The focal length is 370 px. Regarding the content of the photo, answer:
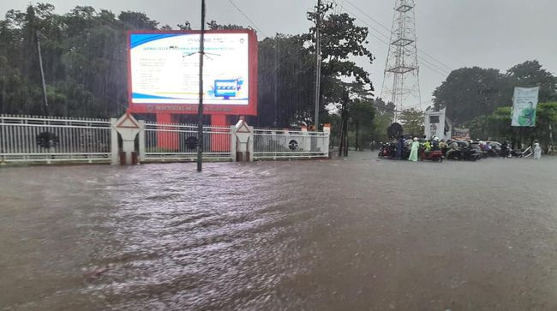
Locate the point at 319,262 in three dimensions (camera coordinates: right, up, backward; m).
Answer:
(0.41, -1.07, -3.65)

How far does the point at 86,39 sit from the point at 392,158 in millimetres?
24847

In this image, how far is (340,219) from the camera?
17.7ft

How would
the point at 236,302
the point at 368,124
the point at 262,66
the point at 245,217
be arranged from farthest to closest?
the point at 368,124 > the point at 262,66 > the point at 245,217 > the point at 236,302

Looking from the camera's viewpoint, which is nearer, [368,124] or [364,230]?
[364,230]

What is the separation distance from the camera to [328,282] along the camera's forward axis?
319 centimetres

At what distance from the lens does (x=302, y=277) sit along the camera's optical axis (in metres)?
3.29

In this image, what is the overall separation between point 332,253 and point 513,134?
45.7 metres

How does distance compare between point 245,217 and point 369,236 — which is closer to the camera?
point 369,236

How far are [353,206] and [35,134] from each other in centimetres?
1018

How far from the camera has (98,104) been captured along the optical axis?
27594 millimetres

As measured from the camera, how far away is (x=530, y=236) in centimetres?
486

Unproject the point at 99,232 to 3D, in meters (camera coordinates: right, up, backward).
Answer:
(-2.16, -0.93, -4.43)

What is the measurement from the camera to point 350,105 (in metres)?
35.2

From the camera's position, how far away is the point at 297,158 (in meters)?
18.5

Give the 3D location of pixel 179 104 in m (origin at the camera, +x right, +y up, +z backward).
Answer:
(-5.42, 2.81, -20.05)

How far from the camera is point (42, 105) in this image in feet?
79.7

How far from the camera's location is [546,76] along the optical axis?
6316cm

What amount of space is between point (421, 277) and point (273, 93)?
91.4 feet

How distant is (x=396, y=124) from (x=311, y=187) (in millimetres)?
23161

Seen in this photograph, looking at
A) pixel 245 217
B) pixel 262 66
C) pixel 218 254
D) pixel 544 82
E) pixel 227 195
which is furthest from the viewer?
pixel 544 82

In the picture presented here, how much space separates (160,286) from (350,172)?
1007 centimetres

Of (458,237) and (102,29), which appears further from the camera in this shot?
(102,29)
